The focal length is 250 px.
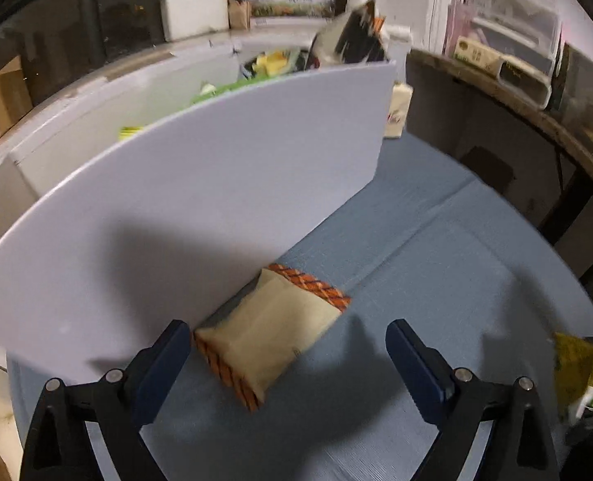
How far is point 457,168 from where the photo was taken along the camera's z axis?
276mm

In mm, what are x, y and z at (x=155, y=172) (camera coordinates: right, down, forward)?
(-51, -25, 80)

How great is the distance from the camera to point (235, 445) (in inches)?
4.02

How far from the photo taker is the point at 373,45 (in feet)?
0.43

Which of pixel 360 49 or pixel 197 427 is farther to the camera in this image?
pixel 360 49

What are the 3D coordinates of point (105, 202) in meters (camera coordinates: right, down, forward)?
(-0.066, -0.014, 0.069)

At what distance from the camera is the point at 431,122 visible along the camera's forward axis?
0.73m

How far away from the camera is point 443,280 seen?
6.72 inches

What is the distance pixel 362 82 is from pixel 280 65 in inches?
2.78

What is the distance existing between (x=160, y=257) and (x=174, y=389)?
0.08 m

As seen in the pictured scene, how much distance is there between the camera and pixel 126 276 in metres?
0.09

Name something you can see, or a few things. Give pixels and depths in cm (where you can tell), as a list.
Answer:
- wooden shelf (521, 102)
- dark bag (356, 36)
- white box (196, 196): 10.3 cm

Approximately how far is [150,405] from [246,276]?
110 millimetres

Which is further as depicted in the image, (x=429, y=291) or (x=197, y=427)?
(x=429, y=291)

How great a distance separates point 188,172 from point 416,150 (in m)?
0.30

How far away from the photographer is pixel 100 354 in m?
0.10

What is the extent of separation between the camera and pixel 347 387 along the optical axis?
0.412ft

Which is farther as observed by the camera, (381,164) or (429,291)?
(381,164)
